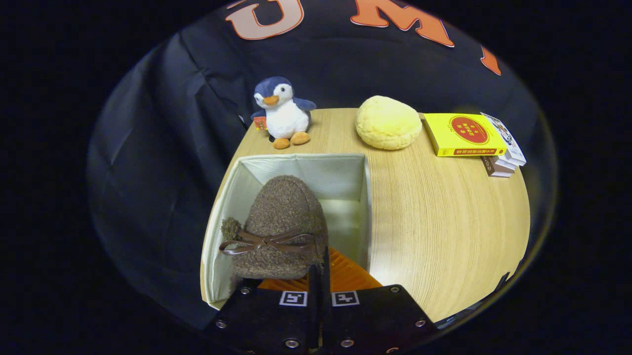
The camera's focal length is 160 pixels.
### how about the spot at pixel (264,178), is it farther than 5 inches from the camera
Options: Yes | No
Yes

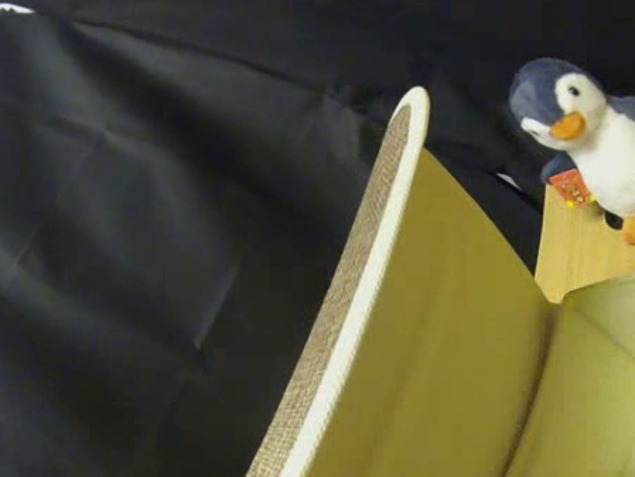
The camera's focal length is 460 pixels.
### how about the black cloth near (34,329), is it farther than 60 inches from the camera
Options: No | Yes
No

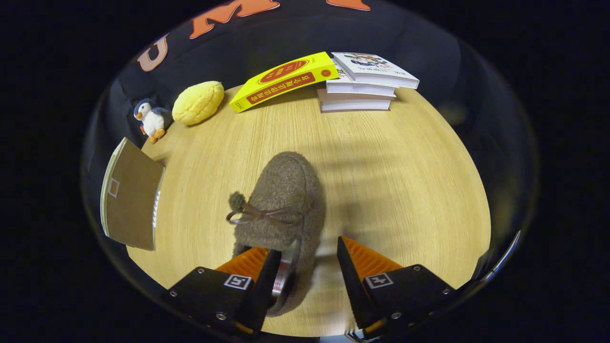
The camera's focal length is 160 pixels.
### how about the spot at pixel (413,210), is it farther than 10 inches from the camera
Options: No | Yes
No

